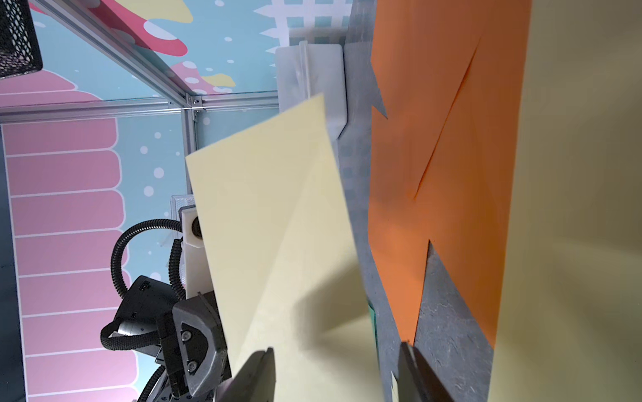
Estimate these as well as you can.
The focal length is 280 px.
sensor-to-spot at [94, 356] distance - 81.6 centimeters.
camera range to the spot at [453, 342] - 17.0 centimeters.
measured depth of the spot at [62, 262] - 81.4 centimeters.
foreground pick, the spot at [635, 305] vs the spot at [381, 2] - The spot at [635, 305].
